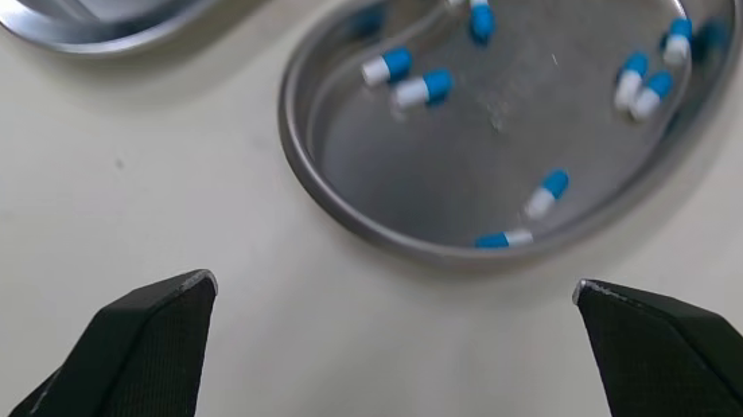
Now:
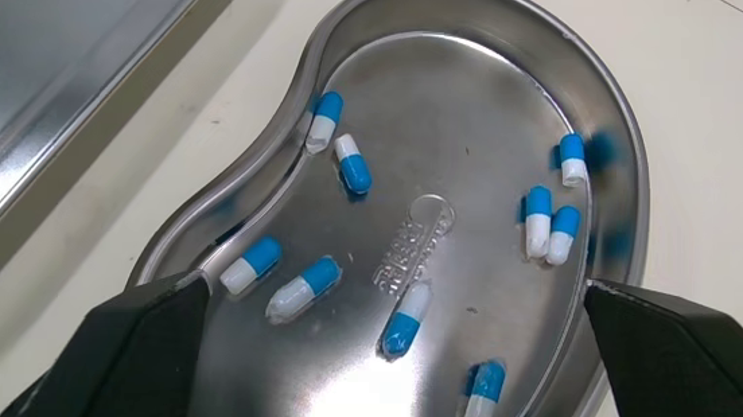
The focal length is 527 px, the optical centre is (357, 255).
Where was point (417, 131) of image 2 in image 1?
[542, 0]
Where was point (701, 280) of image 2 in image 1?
out of view
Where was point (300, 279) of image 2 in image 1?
[421, 79]
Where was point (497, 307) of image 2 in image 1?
[577, 138]
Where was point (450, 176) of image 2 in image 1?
[561, 38]
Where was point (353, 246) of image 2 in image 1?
[468, 71]
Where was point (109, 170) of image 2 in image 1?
out of view
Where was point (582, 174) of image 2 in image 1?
[684, 51]
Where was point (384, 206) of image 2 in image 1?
[500, 48]
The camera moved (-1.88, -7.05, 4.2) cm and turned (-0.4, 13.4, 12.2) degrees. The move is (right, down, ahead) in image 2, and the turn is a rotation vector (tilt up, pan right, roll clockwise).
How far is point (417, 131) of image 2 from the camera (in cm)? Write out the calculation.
Match in image 1: (542, 0)
Lens distortion: small
Without the rotation = (542, 0) rotated by (0.4, -13.4, -12.2) degrees = (358, -14)
Shift in y = -14 - 131 = -145 px
Pixels from centre = -14 - 255 = -269 px
Depth = (focal length · move down - pixels from centre · move ahead) / shift = (527 · (-7.05) - (-269) · 4.2) / (-145) = (-3715.35 - (-1129.8)) / (-145) = -2585.55 / (-145) = 17.8 cm
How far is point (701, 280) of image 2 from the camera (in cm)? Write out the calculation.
Match in image 1: out of view, so can't triangulate
Depth ≈ 17.5 cm
